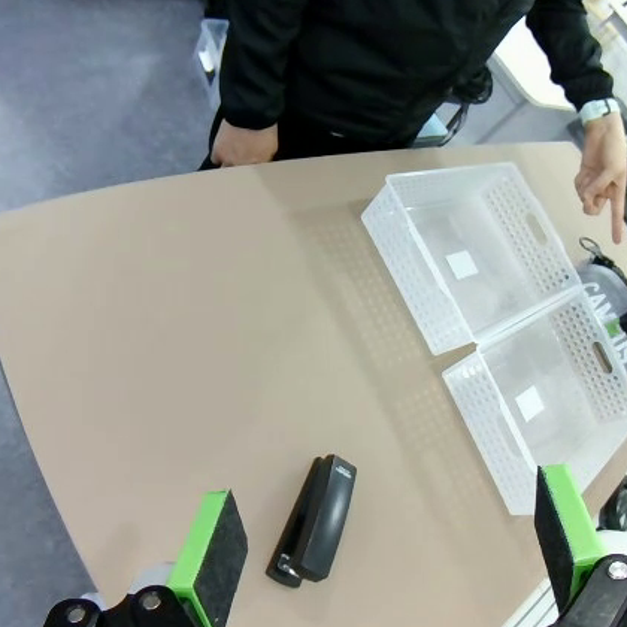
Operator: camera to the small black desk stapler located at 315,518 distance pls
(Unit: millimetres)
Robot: That's 424 millimetres.
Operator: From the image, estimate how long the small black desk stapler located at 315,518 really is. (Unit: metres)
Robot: Approximately 0.123 metres.
